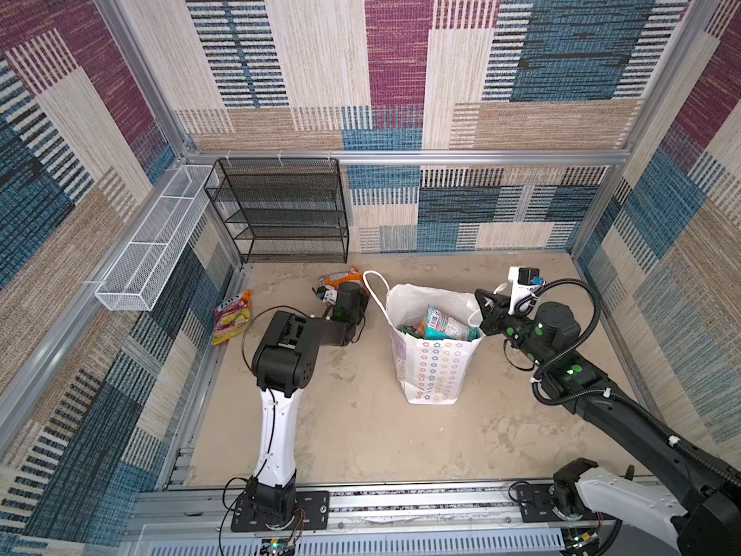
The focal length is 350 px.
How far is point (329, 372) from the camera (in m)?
0.964
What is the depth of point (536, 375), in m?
0.590
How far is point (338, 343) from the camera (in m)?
0.808
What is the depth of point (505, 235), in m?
1.241
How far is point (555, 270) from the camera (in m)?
1.208
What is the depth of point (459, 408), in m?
0.893
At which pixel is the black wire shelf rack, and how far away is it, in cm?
(275, 210), 113.2 cm
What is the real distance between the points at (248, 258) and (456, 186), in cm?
69.8
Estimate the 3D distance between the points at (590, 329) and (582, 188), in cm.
70.8
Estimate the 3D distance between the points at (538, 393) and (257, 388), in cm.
48.0
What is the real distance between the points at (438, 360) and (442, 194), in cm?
57.8
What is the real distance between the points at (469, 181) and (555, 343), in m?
0.656
